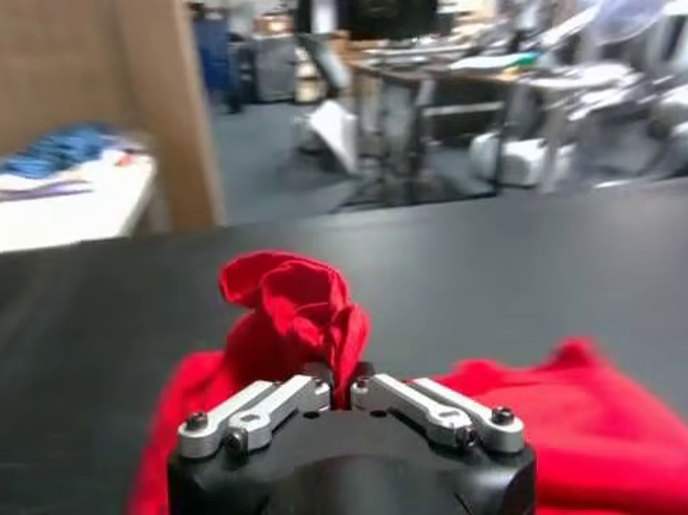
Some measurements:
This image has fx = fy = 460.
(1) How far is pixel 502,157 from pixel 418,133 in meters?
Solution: 0.52 m.
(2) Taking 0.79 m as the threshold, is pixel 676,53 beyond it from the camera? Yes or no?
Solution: Yes.
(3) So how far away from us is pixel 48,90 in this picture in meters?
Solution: 1.17 m.
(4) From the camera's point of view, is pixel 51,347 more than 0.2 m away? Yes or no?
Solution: Yes.
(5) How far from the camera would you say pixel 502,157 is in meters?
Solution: 2.45 m.
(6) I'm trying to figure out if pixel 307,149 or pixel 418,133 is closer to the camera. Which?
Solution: Pixel 418,133.
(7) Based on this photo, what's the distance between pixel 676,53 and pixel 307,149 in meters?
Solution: 2.53 m.
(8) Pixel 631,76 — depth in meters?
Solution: 1.57 m.
